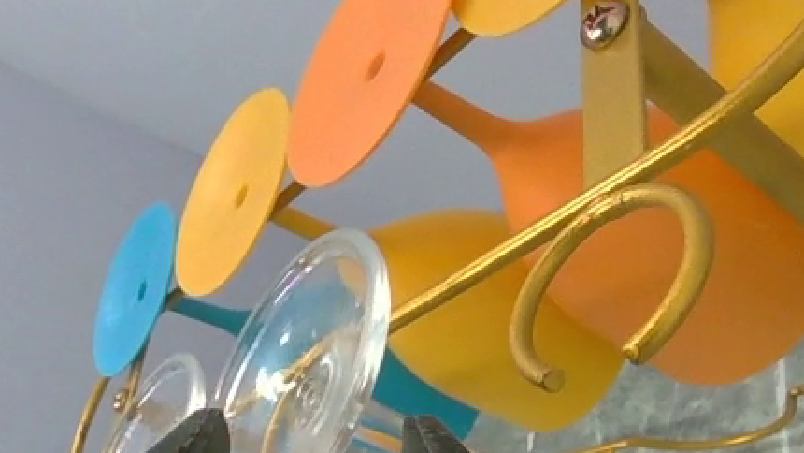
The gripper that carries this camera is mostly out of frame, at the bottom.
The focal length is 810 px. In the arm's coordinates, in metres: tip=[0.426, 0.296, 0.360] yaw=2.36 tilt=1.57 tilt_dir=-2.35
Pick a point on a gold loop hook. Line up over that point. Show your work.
Gold loop hook: pixel (619, 203)
Spot straight below the gripper: (330, 443)
Offset right in the picture ≈ 0.064 m
Offset up in the picture ≈ 0.013 m
Picture right, in the arm's axes = (cos(yaw), sin(yaw)) = (cos(2.36), sin(2.36)) = (-0.710, 0.704)
Picture up, in the arm's axes = (-sin(yaw), cos(yaw)) = (-0.704, -0.710)
Move = offset right * picture right + offset up * picture up = 0.064 * (-0.710, 0.704) + 0.013 * (-0.704, -0.710) = (-0.055, 0.036) m
Goal = tip + move = (0.426, 0.296) + (-0.055, 0.036) = (0.371, 0.332) m
Distance to move = sqrt((-0.055)^2 + 0.036^2) = 0.066 m
Lined up before the move (within 0.02 m)? 0.066 >= 0.02, so no
